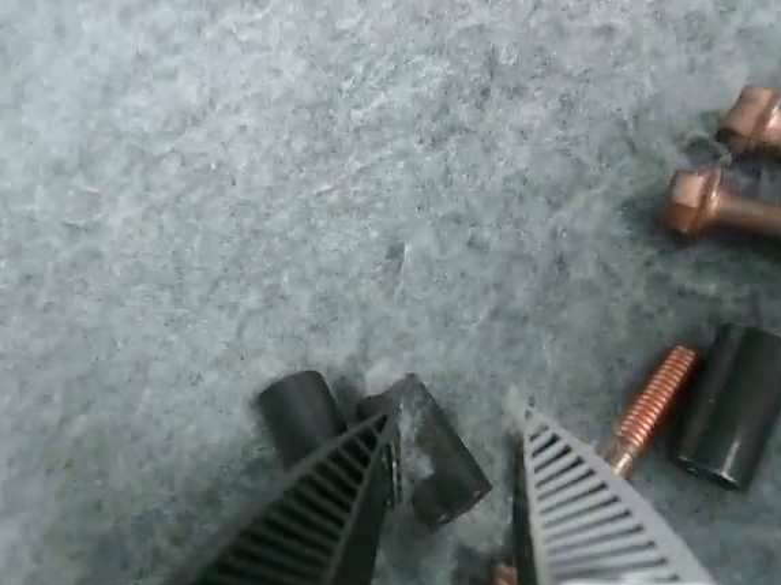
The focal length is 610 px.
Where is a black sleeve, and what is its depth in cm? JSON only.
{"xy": [736, 404], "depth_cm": 13.0}
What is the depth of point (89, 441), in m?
0.171
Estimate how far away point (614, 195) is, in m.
0.160
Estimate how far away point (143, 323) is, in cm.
17.8
